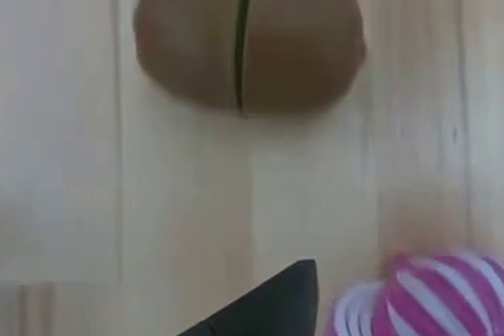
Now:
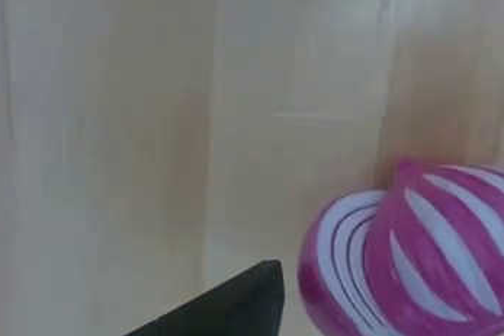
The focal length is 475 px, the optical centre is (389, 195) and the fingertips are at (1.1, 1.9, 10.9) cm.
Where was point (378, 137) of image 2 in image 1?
[377, 239]
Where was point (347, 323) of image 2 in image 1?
out of view
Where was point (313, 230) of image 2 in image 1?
[331, 312]
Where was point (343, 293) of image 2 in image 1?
out of view
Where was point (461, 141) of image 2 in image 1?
[440, 235]
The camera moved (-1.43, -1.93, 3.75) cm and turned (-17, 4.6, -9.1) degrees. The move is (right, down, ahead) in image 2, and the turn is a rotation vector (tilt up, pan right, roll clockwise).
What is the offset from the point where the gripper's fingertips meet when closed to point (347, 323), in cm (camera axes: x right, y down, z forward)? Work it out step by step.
Same point in image 1: out of view, so can't triangulate
Depth ≈ 10.4 cm
Right of the camera = (x - centre x) * depth / focal length = (347 - 389) * 10.4 / 475 = -0.9 cm
Down from the camera = (y - centre y) * depth / focal length = (323 - 195) * 10.4 / 475 = 2.8 cm
Offset = (right, down, depth) - fingertips = (-0.9, 2.8, 10.4) - (1.1, 1.9, 10.9) = (-2.0, 0.9, -0.5) cm
Is that point where the fingertips would close? yes
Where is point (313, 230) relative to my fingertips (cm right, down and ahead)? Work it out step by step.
Same point in image 1: (331, 312)
Lens distortion: small
Corrected for the turn = (331, 312) rotated by (17, -4.6, 9.1) degrees = (287, 156)
Parallax in y = 156 - 230 = -74 px
Pixels from centre = 156 - 195 = -39 px
Depth = (focal length * move down - pixels from centre * move ahead) / parallax = (475 * (-1.93) - (-39) * 3.75) / (-74) = (-916.75 - (-146.25)) / (-74) = -770.5 / (-74) = 10.4 cm
Right of the camera = (x - centre x) * depth / focal length = (313 - 389) * 10.4 / 475 = -1.7 cm
Down from the camera = (y - centre y) * depth / focal length = (230 - 195) * 10.4 / 475 = 0.8 cm
Offset = (right, down, depth) - fingertips = (-1.7, 0.8, 10.4) - (1.1, 1.9, 10.9) = (-2.8, -1.1, -0.5) cm
Is that point where the fingertips would close? maybe
